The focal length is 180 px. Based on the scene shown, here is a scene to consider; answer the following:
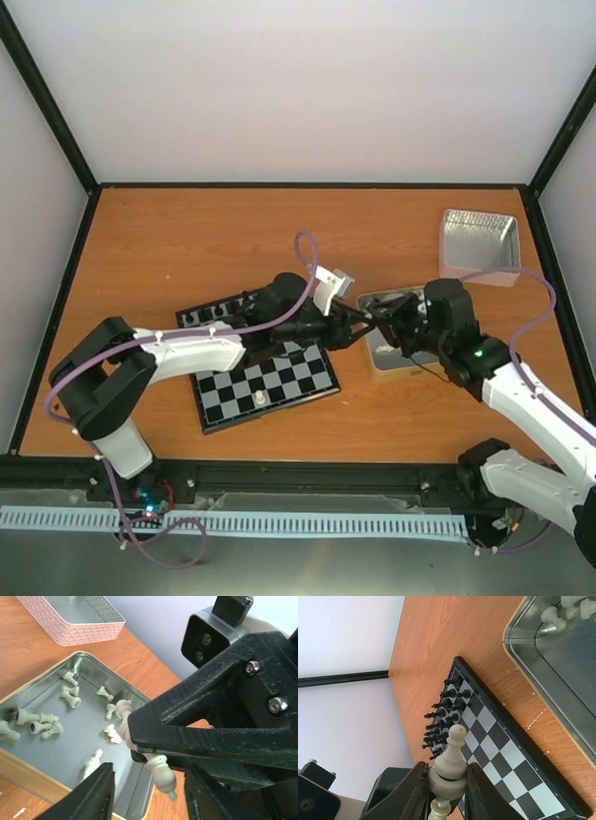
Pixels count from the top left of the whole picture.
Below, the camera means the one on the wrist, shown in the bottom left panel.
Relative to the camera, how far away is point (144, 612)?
0.546 meters

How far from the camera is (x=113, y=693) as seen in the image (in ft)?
1.037

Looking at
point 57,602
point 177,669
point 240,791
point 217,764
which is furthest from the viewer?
point 177,669

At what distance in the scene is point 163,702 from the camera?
0.084 m

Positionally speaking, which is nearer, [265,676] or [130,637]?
[265,676]

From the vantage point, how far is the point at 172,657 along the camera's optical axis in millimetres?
578

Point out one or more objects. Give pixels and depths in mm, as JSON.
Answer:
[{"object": "tin", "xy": [66, 750], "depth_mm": 229}]

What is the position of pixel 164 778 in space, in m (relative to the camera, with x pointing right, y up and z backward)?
(0.007, -0.030, -0.079)

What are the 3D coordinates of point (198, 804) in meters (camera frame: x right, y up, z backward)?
(0.022, -0.041, -0.077)

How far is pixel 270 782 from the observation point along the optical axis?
96mm

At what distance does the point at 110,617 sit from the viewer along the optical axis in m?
0.445

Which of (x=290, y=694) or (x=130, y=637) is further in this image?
(x=130, y=637)

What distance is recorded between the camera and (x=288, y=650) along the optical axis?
3.26 inches

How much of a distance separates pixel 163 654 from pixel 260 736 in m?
0.549

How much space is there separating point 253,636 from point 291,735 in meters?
0.050

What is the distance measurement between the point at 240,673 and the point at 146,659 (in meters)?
0.414

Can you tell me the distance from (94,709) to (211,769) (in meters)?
0.228

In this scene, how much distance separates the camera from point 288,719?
7.0cm
